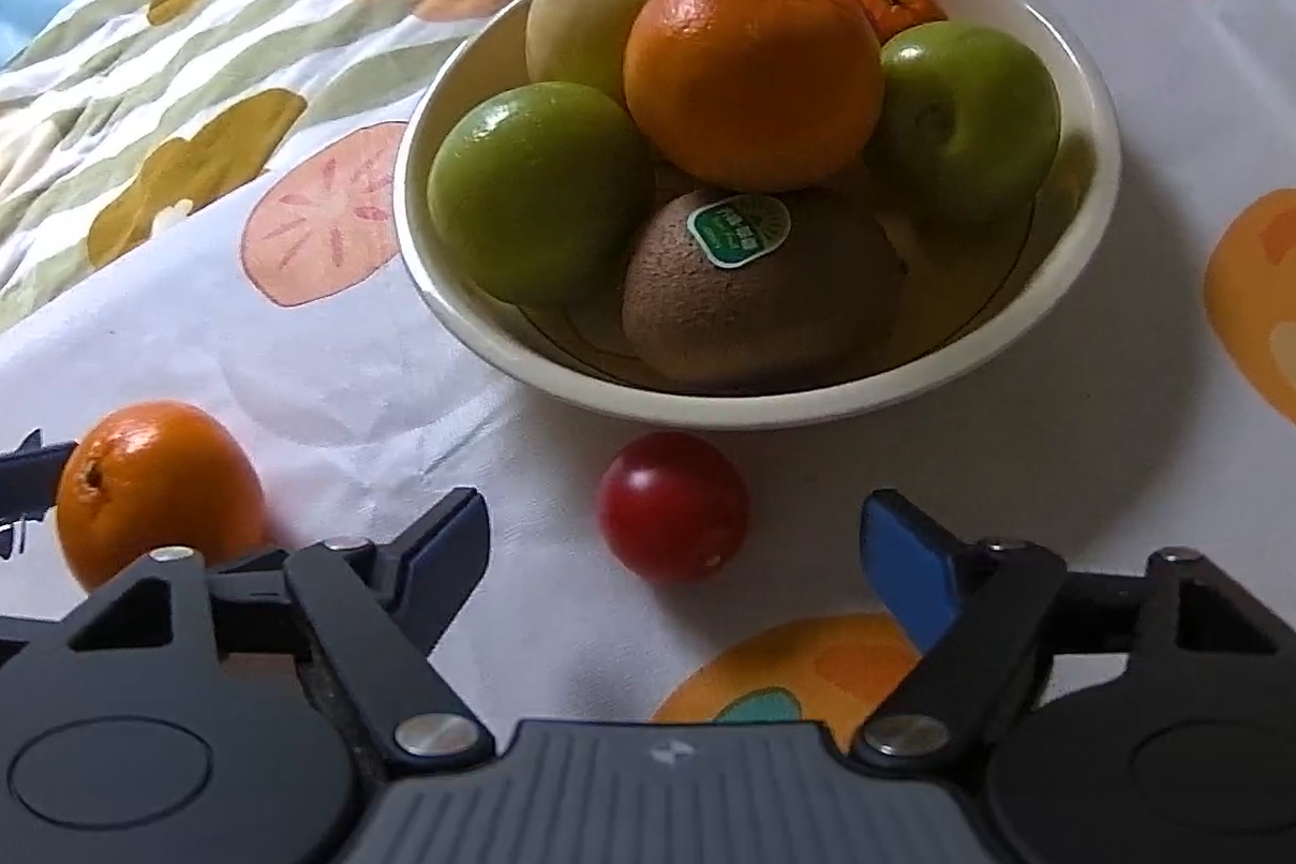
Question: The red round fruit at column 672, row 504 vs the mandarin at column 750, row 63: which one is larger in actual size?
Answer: mandarin

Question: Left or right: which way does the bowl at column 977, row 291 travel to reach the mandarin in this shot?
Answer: left

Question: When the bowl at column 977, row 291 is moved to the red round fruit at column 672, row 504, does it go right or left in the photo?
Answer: left

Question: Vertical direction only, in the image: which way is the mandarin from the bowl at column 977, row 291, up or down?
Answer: up

